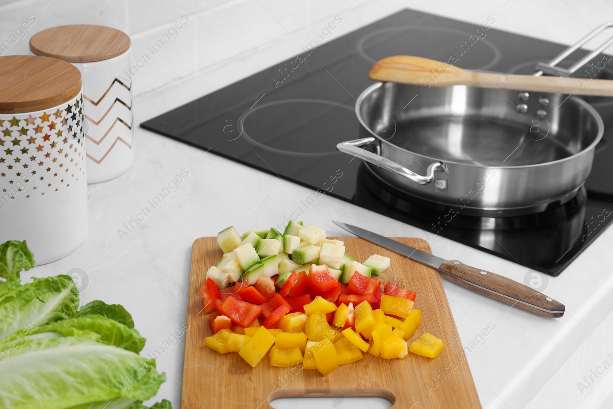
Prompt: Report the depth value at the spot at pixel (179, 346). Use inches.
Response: 30.6

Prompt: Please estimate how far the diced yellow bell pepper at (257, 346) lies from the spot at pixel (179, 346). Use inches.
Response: 2.9

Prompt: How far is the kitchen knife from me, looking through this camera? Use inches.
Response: 33.2

